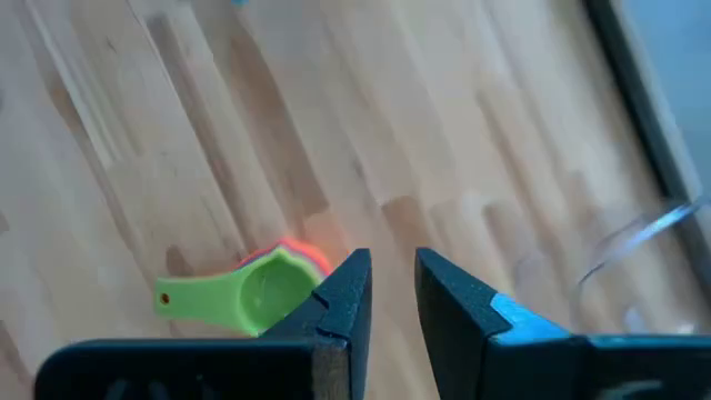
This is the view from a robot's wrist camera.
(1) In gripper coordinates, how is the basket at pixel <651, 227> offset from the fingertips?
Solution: 11.6 in to the right / 4.0 in down / 9.7 in forward
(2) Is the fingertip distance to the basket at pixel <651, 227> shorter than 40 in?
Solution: yes
